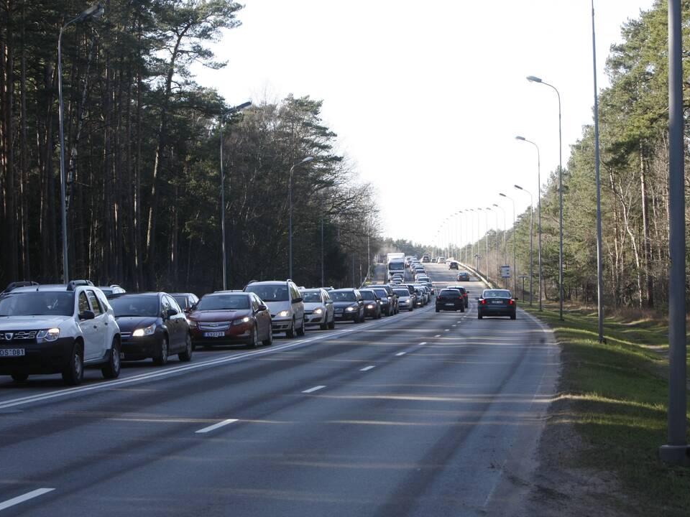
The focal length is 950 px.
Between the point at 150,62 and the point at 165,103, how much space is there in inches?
120

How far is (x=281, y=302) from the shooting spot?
33.7 m

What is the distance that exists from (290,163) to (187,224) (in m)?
10.1

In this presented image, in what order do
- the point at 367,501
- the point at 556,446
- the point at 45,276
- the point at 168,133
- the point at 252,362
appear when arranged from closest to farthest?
the point at 367,501
the point at 556,446
the point at 252,362
the point at 45,276
the point at 168,133

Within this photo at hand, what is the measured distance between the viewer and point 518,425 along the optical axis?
40.2 ft

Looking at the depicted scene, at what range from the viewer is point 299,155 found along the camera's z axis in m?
75.8

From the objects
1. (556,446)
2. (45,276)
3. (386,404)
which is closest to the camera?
(556,446)

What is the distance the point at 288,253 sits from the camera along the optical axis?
76.3m

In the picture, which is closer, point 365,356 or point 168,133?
point 365,356

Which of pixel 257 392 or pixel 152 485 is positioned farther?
pixel 257 392

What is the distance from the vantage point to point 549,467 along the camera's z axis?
9189 millimetres

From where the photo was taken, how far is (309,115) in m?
77.8

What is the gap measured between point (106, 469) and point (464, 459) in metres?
3.56

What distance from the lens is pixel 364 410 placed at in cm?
1363

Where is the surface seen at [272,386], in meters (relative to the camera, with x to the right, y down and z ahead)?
(-1.30, 2.29, 16.99)

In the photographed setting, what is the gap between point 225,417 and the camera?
12755mm

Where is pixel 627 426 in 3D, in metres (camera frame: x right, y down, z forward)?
(3.37, 2.00, 11.34)

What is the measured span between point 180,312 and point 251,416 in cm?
1075

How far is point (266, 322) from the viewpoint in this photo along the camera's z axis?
29.2 meters

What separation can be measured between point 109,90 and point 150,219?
42.2 ft

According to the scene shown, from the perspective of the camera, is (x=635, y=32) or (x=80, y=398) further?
(x=635, y=32)

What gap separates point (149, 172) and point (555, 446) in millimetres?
60119

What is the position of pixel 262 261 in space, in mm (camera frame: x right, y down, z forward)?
(-6424, 196, 74270)
